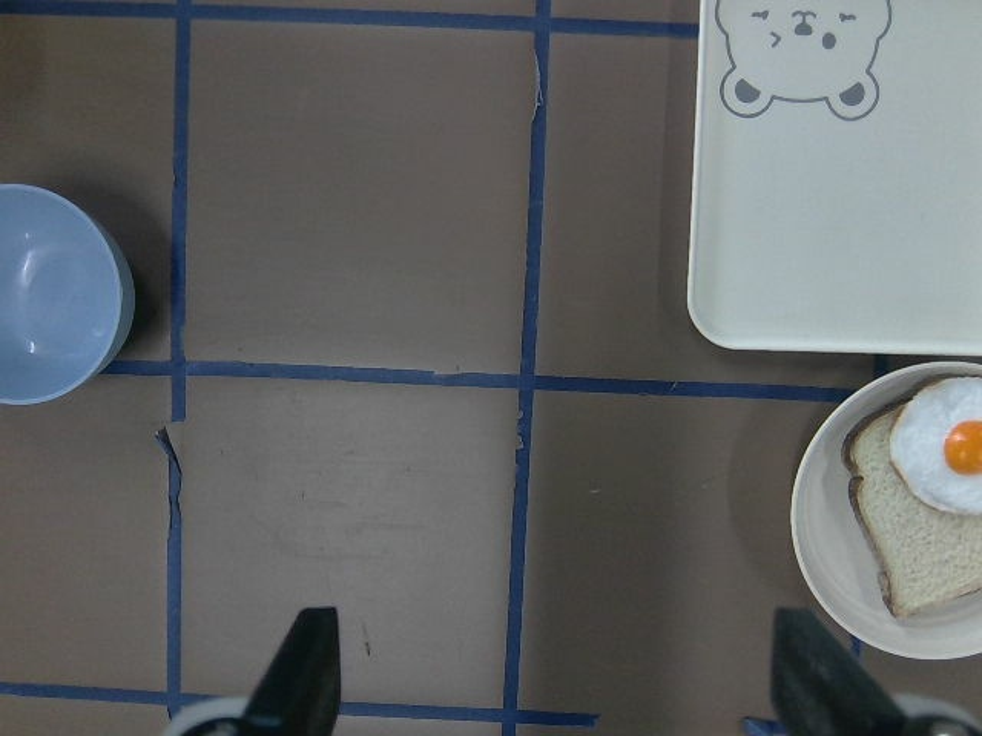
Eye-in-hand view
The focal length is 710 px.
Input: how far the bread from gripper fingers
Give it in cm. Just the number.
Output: 42.1
